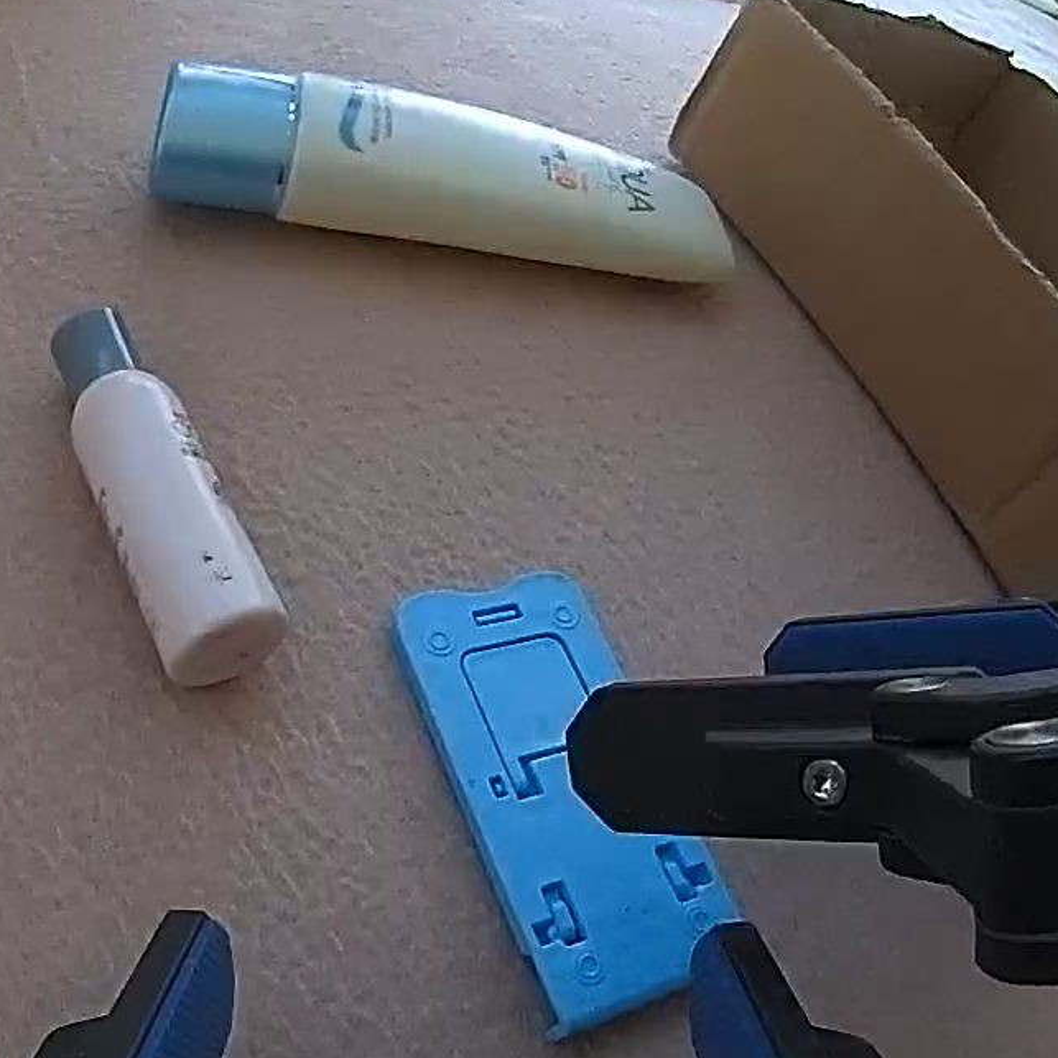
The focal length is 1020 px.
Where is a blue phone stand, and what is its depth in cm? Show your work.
Pixel: (540, 798)
Endpoints: (491, 591), (654, 1000)
Apparent size = √((654 − 491)² + (1000 − 591)²) = 440 px
Real size ≈ 7.3 cm
Depth = focal length × real size / apparent size = 1020 × 7.3 / 440 = 16.9 cm
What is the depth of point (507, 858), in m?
0.153
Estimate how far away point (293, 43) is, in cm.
25.1
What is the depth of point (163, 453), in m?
0.152
